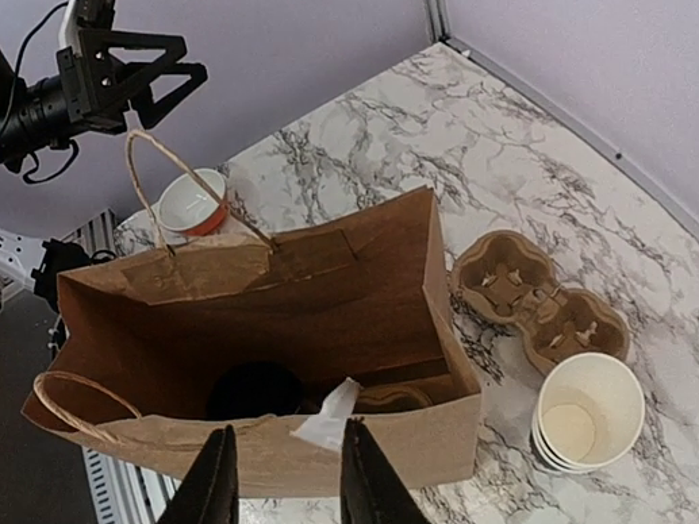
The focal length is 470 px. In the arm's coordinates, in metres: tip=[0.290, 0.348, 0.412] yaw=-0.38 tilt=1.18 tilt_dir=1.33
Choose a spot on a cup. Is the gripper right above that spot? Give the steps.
Cup: at (587, 420)
Going straight down, the gripper lands at: (411, 512)
Offset right in the image ≈ 0.181 m
Offset up in the image ≈ 0.050 m
Image right, in the arm's axes = (cos(yaw), sin(yaw)) = (cos(-0.38), sin(-0.38)) = (0.929, -0.371)
Image up, in the arm's axes = (-sin(yaw), cos(yaw)) = (0.371, 0.929)
Move = offset right × image right + offset up × image up = 0.181 × (0.929, -0.371) + 0.050 × (0.371, 0.929) = (0.187, -0.021) m
Target = tip + move = (0.290, 0.348) + (0.187, -0.021) = (0.477, 0.327) m
Distance to move = √(0.187² + (-0.021)²) = 0.188 m
Lined up (within 0.02 m)? 0.188 ≥ 0.02, so no
